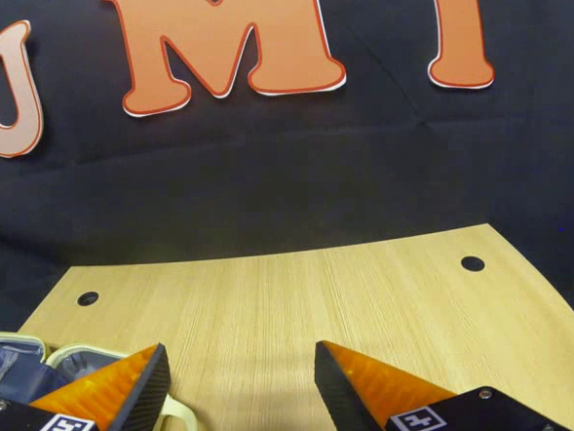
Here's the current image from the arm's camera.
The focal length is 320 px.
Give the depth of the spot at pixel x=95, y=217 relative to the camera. I'd say 54.2 cm.
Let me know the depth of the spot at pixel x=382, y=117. About 46.9 cm.
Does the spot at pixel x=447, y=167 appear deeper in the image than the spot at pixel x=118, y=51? Yes
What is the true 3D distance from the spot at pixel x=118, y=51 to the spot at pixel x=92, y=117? Around 13.6 cm, point to point.
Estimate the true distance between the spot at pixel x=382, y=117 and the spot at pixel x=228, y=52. Estimated: 26.3 cm.
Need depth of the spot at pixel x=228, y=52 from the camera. 38.5 cm, roughly.
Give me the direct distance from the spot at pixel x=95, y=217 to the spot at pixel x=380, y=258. It's about 58.6 cm.
